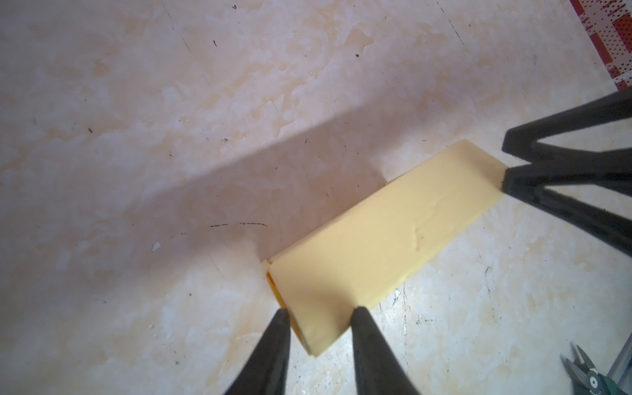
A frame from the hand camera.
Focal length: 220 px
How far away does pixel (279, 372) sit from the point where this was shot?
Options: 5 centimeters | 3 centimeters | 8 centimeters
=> 8 centimeters
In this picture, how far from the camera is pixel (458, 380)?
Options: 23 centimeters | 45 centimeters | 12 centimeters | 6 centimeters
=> 23 centimeters
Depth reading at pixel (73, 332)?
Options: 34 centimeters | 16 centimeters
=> 16 centimeters
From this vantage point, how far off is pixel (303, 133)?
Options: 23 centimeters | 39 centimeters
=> 23 centimeters
